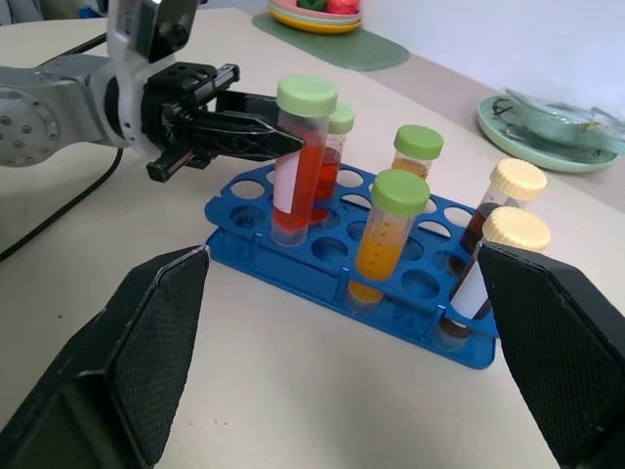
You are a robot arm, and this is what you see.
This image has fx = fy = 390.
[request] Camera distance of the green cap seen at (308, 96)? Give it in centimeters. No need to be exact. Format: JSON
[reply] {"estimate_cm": 22}
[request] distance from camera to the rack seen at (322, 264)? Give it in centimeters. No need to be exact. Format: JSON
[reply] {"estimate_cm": 27}
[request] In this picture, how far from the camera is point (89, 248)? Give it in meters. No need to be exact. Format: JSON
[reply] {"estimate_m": 0.31}
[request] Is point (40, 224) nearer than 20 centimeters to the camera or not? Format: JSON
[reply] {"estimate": false}
